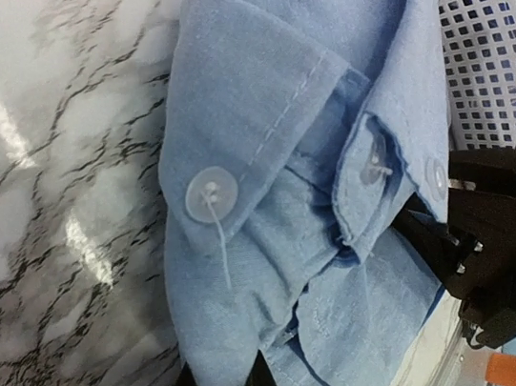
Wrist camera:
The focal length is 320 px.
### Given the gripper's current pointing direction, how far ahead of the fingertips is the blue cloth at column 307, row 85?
1.2 centimetres.

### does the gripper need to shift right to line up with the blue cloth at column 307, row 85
Yes.

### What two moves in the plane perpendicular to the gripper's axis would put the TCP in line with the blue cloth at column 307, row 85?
Right 1.8 centimetres, up 8.1 centimetres.

